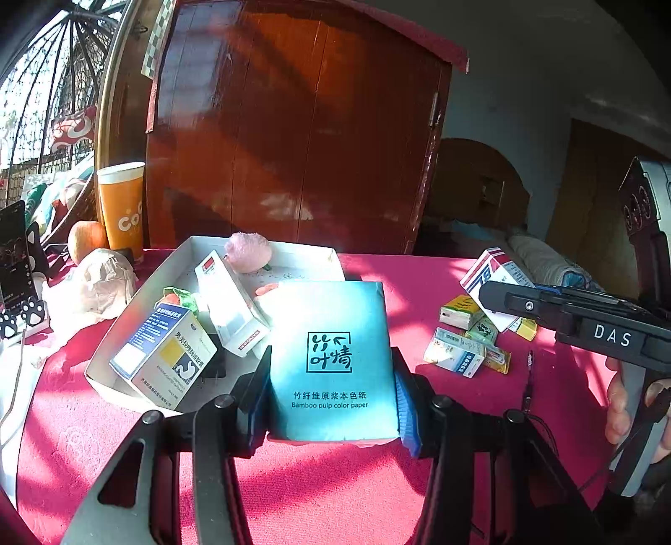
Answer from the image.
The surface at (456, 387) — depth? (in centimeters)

25.2 cm

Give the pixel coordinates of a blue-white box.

(455, 352)

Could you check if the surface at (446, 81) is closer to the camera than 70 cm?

Yes

